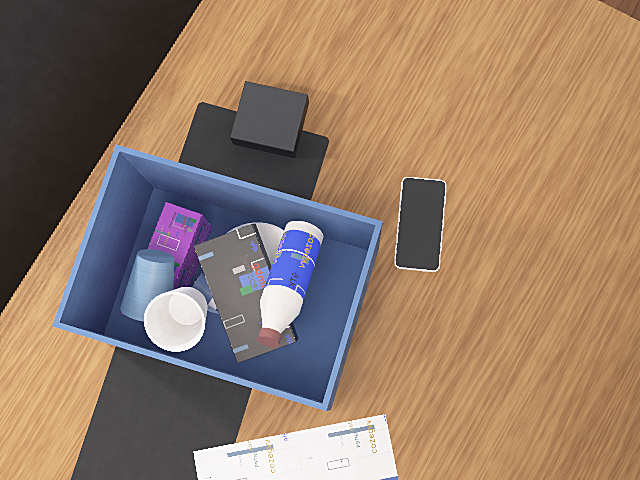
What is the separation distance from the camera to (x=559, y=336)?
1408 millimetres

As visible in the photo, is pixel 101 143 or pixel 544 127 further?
pixel 101 143

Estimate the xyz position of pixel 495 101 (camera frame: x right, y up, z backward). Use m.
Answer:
(0.282, 0.222, -1.478)

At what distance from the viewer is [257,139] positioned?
4.725ft

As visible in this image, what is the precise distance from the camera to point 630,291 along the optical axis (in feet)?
4.646

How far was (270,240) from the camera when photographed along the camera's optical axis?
1367 millimetres

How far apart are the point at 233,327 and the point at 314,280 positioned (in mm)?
209

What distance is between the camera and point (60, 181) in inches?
76.17

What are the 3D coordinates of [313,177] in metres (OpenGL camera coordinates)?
(-0.010, 0.100, -1.468)

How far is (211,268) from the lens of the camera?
49.87 inches

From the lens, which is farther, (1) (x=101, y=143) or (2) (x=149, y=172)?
(1) (x=101, y=143)

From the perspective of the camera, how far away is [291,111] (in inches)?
56.93

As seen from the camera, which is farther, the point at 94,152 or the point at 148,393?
the point at 94,152

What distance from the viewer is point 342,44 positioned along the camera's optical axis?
150.5cm

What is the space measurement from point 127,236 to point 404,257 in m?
0.428

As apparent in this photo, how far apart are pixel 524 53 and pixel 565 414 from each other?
576 mm

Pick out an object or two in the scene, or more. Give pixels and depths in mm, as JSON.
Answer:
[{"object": "box", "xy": [269, 119], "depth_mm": 1445}, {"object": "bottle", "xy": [288, 280], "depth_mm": 1220}]

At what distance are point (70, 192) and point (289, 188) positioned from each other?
739 mm
